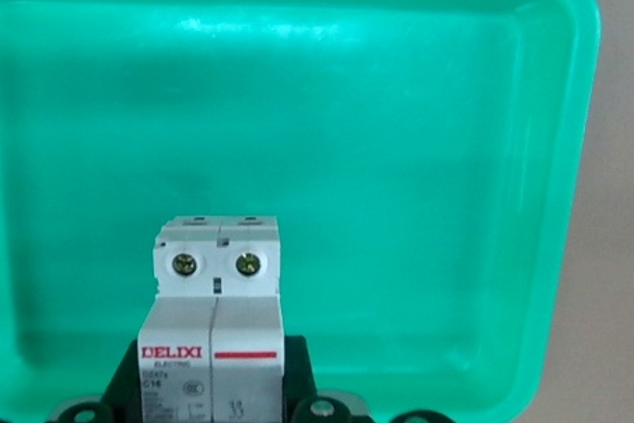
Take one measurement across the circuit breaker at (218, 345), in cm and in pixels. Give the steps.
Actual span ≈ 3.6 cm
Edge pixels: (137, 345), (284, 345)
Span in the image = 284 − 137 = 147 px
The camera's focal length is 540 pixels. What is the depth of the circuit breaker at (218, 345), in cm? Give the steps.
Depth = focal length × actual span ÷ span in the image = 540 × 3.6 ÷ 147 = 13.2 cm
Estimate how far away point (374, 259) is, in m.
0.317
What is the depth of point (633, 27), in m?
0.290
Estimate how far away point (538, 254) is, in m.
0.296
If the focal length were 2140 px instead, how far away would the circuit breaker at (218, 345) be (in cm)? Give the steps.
Depth = focal length × actual span ÷ span in the image = 2140 × 3.6 ÷ 147 = 52.4 cm
